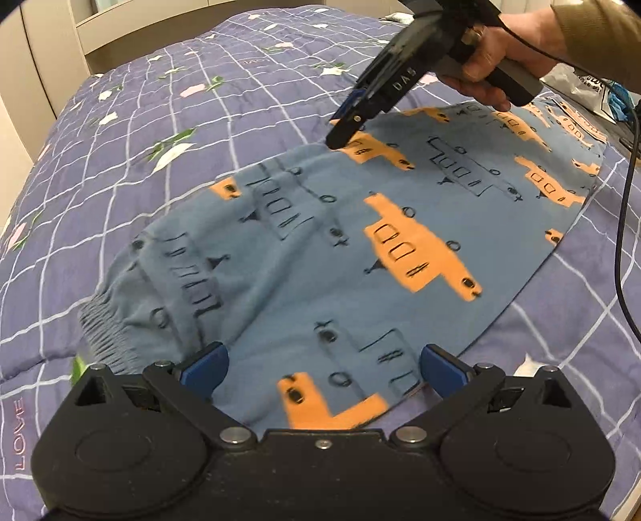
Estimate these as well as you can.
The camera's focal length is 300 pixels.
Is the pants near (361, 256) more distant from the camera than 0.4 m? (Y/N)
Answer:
N
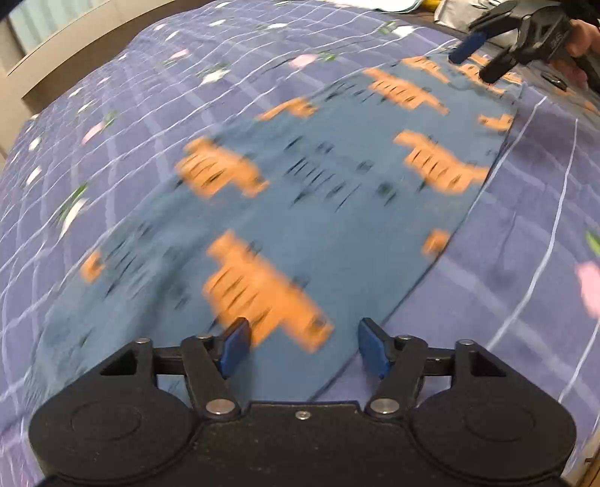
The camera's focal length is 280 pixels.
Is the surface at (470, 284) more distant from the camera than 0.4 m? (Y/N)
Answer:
N
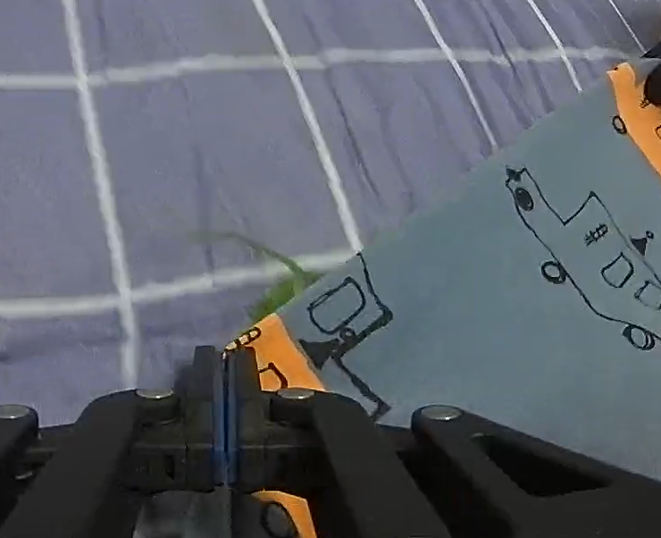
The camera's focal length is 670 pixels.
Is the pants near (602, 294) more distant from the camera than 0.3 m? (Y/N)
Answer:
N
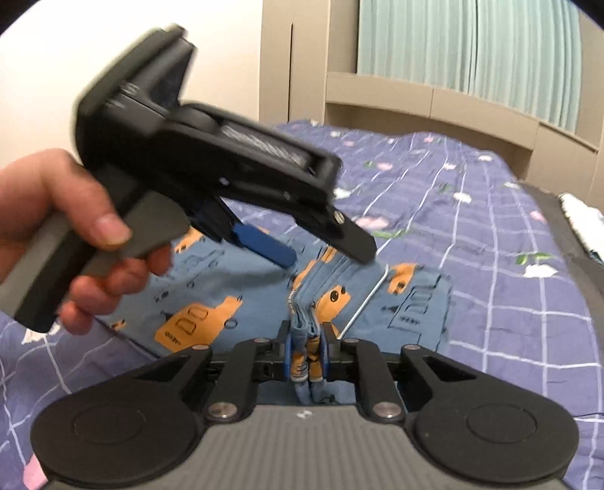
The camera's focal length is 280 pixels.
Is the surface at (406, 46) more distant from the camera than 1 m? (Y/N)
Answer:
Y
